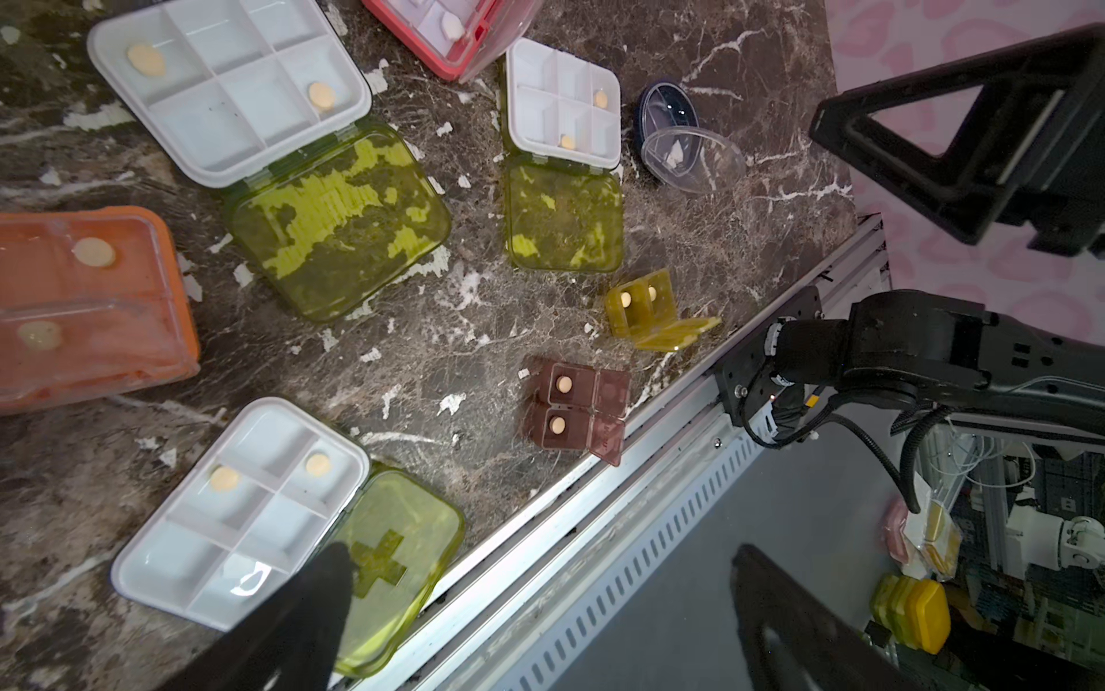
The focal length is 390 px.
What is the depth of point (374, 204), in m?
0.22
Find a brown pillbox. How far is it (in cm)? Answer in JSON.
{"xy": [574, 404], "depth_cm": 27.1}
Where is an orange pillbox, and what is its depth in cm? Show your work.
Pixel: (90, 306)
Edge pixels: (90, 211), (101, 396)
Size in the image = √((101 - 90)² + (396 - 211)²) = 185 px
Actual size ≈ 7.0 cm
Distance = focal length · actual size / size in the image = 390 · 7.0 / 185 = 14.8 cm
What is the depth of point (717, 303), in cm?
38.2
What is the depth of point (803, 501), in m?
0.47
